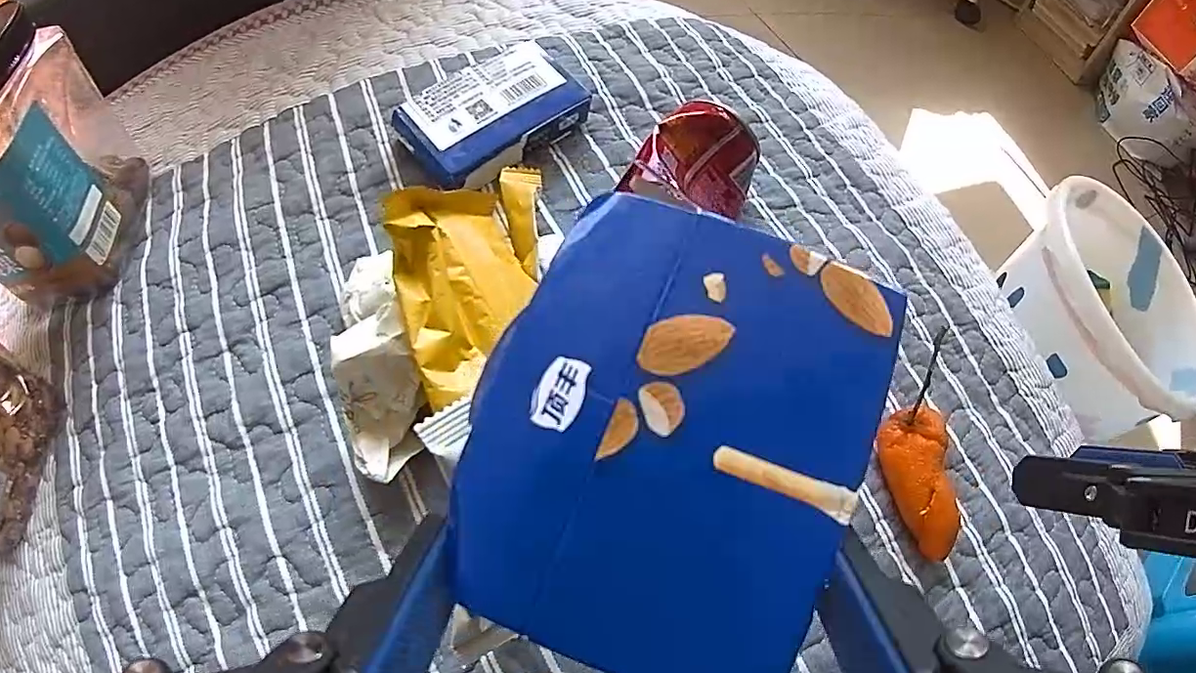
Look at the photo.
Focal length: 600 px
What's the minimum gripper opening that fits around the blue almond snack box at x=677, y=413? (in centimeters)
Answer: Somewhere near 6.8 centimetres.
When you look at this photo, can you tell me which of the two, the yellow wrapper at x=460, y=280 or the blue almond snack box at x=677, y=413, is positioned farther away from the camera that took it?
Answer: Looks like the yellow wrapper.
